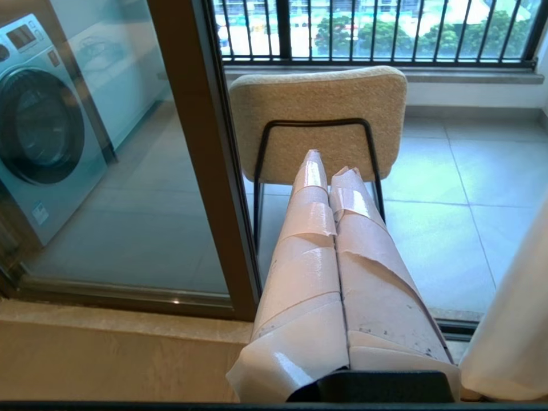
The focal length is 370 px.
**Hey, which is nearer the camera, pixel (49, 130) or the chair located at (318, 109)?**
Of pixel (49, 130) and the chair located at (318, 109), the lower depth value goes to pixel (49, 130).

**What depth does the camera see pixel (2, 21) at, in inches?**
The camera sees pixel (2, 21) at a depth of 30.6in.

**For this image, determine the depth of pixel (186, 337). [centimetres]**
Measured from the camera, pixel (186, 337) is 137.1cm away.

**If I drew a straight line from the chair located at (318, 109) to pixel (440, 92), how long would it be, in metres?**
Taking depth into account, the chair located at (318, 109) and pixel (440, 92) are 1.532m apart.

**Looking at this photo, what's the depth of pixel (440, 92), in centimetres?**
The camera is separated from pixel (440, 92) by 228.5cm.

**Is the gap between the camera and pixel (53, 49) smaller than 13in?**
no

